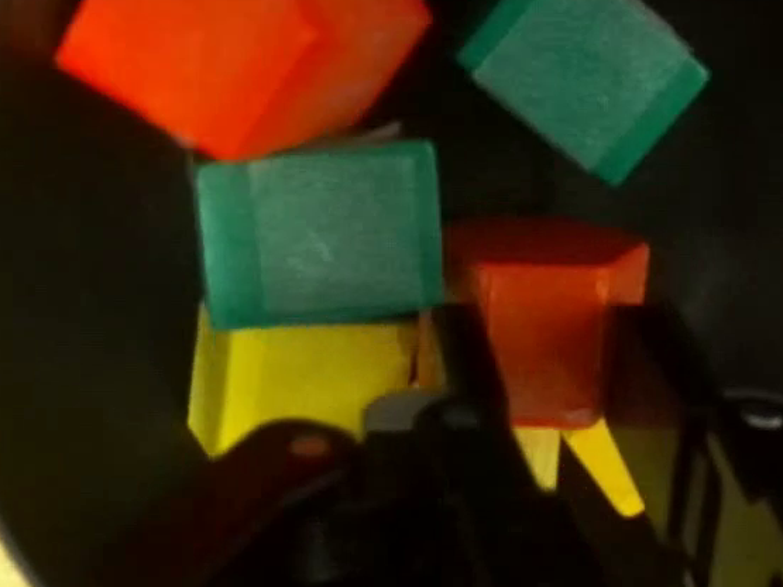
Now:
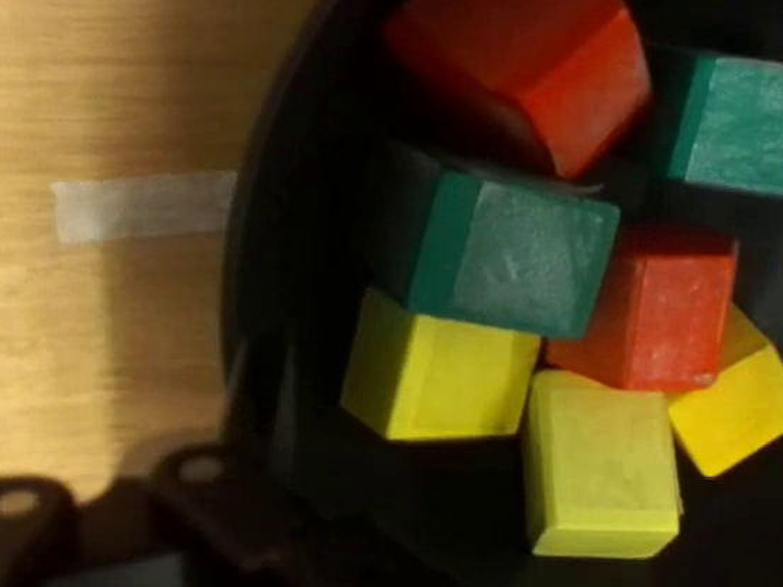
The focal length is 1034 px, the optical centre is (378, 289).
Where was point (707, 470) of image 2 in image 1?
[623, 509]
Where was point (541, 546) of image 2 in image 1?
out of view
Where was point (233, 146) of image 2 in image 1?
hidden
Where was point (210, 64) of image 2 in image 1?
hidden
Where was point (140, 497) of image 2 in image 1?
on the gripper
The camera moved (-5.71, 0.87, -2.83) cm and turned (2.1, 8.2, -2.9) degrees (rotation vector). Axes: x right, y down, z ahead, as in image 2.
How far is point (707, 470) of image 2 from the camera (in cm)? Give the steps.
Match in image 1: (623, 509)
Lens distortion: small
Corrected for the turn = (623, 509) rotated by (-2.1, -8.2, 2.9) degrees = (460, 552)
Parallax in x = 460 - 707 = -247 px
Pixels from centre = 460 - 378 = 82 px
Depth = (focal length · move right - pixels from centre · move ahead) / parallax = (1034 · (-5.71) - 82 · (-2.83)) / (-247) = (-5904.14 - (-232.06)) / (-247) = -5672.08 / (-247) = 23.0 cm
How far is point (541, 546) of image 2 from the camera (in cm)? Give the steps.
Match in image 1: out of view, so can't triangulate
Depth by eye ≈ 21.0 cm
